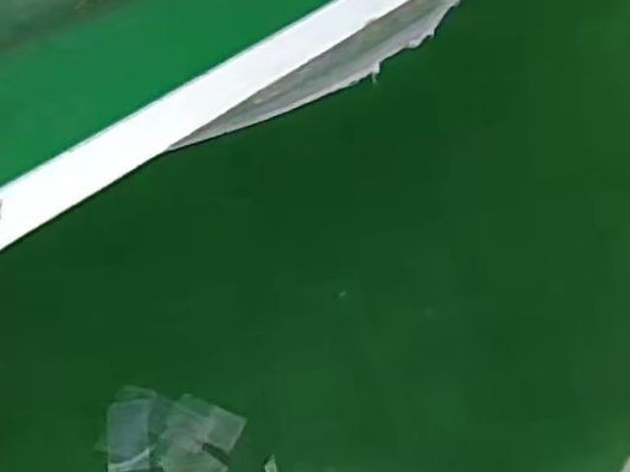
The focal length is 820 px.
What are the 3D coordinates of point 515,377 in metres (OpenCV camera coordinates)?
(0.090, 0.064, 0.385)

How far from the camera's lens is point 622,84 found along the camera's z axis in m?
0.539

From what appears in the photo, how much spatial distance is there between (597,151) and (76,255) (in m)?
0.302

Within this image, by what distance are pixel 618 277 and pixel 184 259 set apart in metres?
0.218

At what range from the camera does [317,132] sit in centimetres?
49.3

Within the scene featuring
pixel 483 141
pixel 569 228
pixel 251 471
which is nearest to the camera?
pixel 251 471

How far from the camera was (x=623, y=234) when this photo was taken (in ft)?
1.451

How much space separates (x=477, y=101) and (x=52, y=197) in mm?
269

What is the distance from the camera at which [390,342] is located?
399 millimetres

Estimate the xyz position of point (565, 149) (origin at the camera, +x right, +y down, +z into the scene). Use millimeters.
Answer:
(146, -52, 491)

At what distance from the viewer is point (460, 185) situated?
0.475 m

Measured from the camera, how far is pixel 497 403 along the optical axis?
37.8 cm

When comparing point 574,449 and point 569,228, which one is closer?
point 574,449

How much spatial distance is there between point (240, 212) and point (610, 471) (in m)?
0.211

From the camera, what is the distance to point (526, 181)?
0.474m

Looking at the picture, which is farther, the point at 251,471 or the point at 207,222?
the point at 207,222

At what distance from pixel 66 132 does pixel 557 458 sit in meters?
0.338

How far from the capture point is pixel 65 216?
0.442 metres

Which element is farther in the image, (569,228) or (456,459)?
(569,228)

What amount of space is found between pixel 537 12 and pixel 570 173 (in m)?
0.178

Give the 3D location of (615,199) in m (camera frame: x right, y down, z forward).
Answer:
(0.161, -0.021, 0.457)

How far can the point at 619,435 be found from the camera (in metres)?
0.363

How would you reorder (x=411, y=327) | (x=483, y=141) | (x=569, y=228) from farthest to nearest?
(x=483, y=141) → (x=569, y=228) → (x=411, y=327)
